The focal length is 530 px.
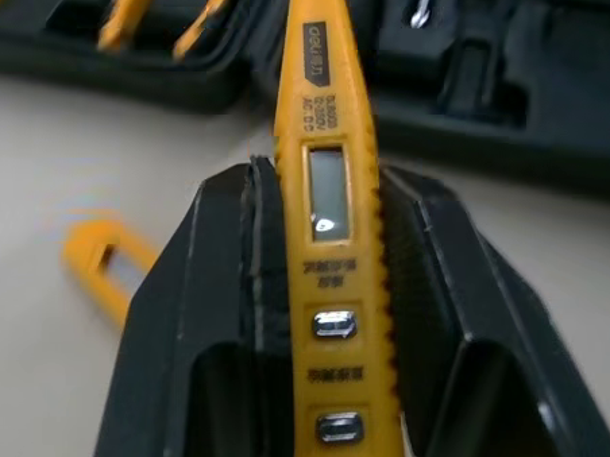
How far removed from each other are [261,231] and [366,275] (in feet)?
0.056

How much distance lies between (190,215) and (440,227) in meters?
0.033

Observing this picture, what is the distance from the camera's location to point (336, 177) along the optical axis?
8.2 centimetres

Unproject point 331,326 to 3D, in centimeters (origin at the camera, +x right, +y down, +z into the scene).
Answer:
(0.4, 1.4, 7.4)

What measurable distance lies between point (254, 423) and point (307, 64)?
59 mm

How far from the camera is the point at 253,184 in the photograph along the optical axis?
0.080m

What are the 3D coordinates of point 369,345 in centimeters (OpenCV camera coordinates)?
(0.9, 1.6, 7.3)

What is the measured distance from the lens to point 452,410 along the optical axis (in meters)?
0.062

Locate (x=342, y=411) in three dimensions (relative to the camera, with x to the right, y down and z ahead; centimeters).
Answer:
(0.5, 2.5, 7.1)

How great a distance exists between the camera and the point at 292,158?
0.084 m

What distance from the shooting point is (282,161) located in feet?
0.276

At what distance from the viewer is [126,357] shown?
0.056 m

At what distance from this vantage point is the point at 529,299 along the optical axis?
0.063 m

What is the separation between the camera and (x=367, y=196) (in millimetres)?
81

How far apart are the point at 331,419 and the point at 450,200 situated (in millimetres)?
34

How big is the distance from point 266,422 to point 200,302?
17 mm

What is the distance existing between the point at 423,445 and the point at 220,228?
0.037 meters

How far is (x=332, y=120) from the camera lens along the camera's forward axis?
3.41 inches
